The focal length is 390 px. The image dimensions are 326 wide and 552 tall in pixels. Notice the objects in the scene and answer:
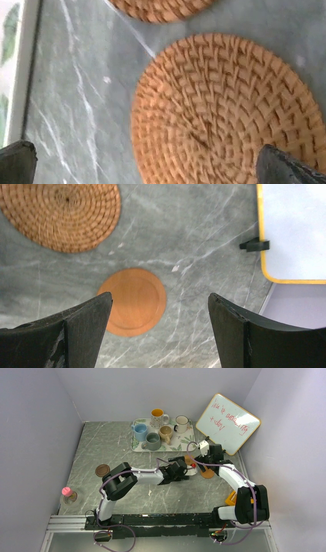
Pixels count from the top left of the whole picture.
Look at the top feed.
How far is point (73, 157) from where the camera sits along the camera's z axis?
24.5 cm

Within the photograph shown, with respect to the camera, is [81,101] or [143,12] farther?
[81,101]

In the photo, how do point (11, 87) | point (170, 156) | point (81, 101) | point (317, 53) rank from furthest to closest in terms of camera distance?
point (11, 87), point (81, 101), point (170, 156), point (317, 53)

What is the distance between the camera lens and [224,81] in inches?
6.41

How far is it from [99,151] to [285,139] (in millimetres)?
117

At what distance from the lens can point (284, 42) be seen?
0.149m

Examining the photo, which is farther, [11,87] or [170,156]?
[11,87]

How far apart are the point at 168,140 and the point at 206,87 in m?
0.034

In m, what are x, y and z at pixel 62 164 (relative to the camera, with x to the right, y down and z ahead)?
(-0.067, 0.049, 0.253)

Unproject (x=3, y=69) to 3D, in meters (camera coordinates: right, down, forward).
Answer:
(-0.114, -0.016, 0.274)

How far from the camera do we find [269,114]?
0.152 meters

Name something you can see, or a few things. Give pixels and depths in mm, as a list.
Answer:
- woven rattan coaster (229, 141): 164 mm

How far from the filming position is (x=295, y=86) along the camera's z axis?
0.478 feet

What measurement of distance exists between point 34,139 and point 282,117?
18.6 cm

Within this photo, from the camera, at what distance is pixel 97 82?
0.221 m

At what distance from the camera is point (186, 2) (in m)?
0.171

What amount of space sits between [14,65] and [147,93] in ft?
0.381

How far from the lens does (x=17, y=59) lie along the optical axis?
25.1 cm
